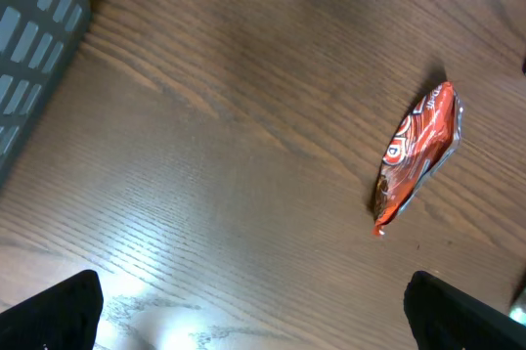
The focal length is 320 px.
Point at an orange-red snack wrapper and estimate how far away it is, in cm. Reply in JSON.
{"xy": [427, 137], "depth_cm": 31.2}
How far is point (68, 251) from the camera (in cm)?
30.5
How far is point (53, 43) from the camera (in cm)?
25.6
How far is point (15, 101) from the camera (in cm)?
24.7
